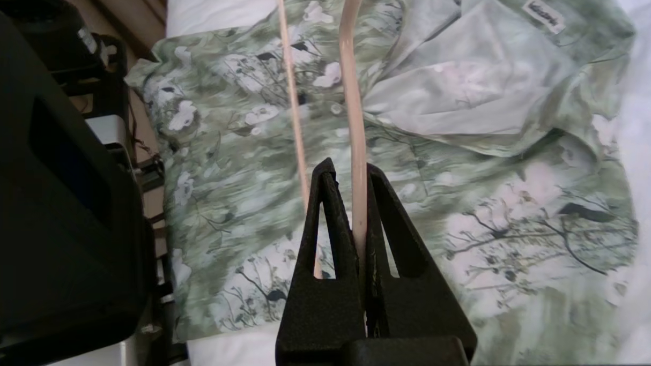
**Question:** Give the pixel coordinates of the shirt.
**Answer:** <461, 152>

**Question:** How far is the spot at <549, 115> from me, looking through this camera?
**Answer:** about 0.290 metres

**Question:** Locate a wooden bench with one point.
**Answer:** not in this picture

